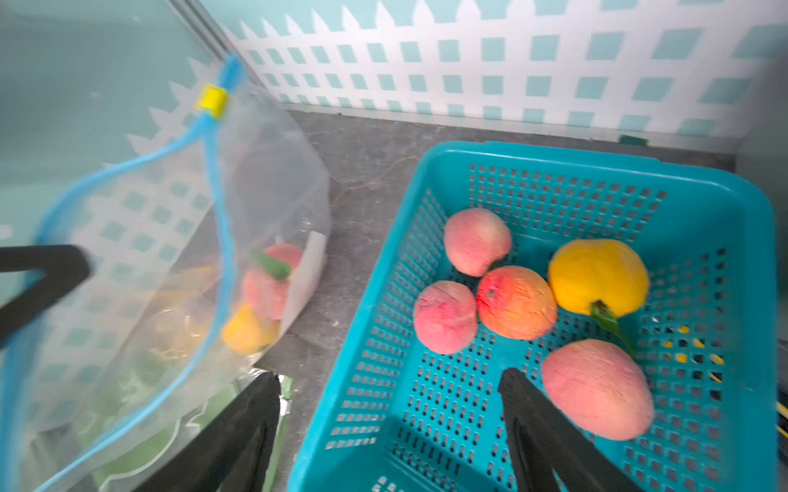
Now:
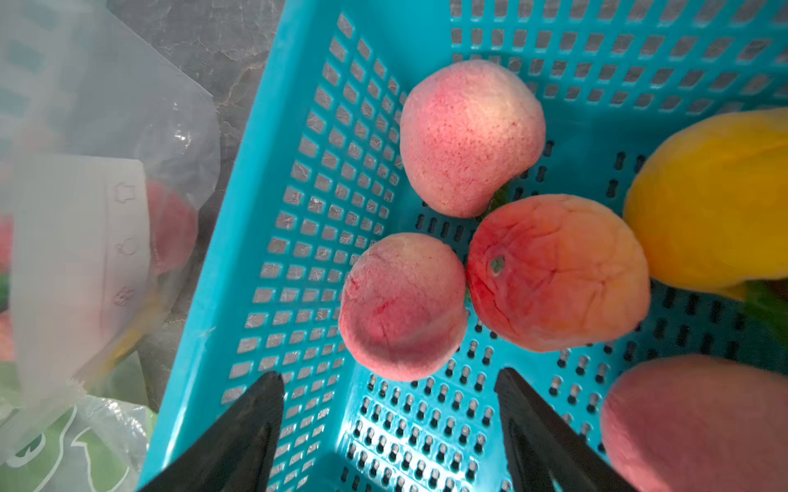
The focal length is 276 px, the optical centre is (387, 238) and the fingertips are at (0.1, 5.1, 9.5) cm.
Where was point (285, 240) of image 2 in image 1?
[397, 275]
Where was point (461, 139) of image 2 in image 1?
[474, 239]
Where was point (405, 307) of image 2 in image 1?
[451, 307]
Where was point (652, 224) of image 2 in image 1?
[556, 282]
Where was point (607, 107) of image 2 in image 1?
[541, 231]
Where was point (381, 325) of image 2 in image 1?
[440, 313]
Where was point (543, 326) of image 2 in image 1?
[512, 321]
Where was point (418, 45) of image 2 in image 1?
[454, 197]
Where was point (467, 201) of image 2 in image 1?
[477, 266]
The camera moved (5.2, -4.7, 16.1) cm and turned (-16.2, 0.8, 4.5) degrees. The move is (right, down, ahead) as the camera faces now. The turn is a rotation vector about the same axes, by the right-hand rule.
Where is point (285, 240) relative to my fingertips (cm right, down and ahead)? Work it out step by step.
In image 1: (397, 275)
Lens distortion: small
With the camera's turn undone = (397, 275) rotated by (16.2, -0.8, -4.5) degrees = (393, 196)
Shift in x = 393 - 285 = 108 px
Pixels from centre = 393 - 387 = 6 px
Depth = (focal length * move right - pixels from centre * move ahead) / shift = (276 * 5.2 - 6 * 16.1) / 108 = (1435.2 - 96.6) / 108 = 1338.6 / 108 = 12.4 cm
Right of the camera = (x - centre x) * depth / focal length = (285 - 387) * 12.4 / 276 = -4.6 cm
Down from the camera = (y - centre y) * depth / focal length = (240 - 238) * 12.4 / 276 = 0.1 cm
Offset = (right, down, depth) - fingertips = (-4.6, 0.1, 12.4) - (0.1, 5.1, 9.5) = (-4.7, -5.0, 2.9) cm
Between the fingers? no
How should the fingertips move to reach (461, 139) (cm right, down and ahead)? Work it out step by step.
In image 1: (474, 239)
Lens distortion: small, but non-square pixels can throw off triangulation
Estimated depth ~ 12.5 cm
Right of the camera ~ 3.4 cm
Down from the camera ~ -4.2 cm
Offset = (right, down, depth) - fingertips = (3.4, -4.2, 12.5) - (0.1, 5.1, 9.5) = (3.3, -9.3, 3.0) cm
Between the fingers? no
